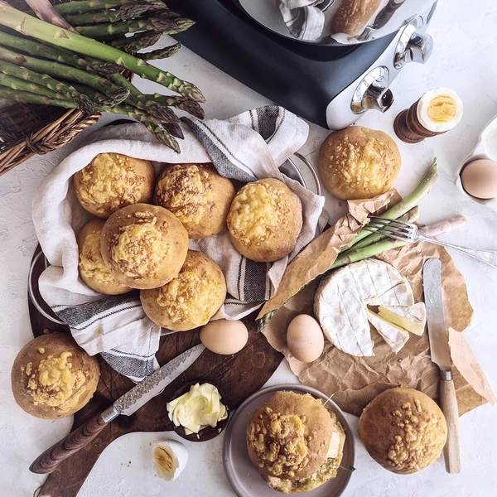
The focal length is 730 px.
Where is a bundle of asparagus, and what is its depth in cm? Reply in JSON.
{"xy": [382, 242], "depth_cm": 86.1}
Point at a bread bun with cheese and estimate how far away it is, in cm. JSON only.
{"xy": [295, 442], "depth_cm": 80.7}
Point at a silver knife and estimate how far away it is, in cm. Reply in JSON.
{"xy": [442, 359], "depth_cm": 87.4}
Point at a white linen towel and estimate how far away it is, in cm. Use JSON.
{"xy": [201, 143], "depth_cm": 80.4}
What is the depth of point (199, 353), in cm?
86.5
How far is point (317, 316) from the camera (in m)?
0.86
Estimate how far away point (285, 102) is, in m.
0.84
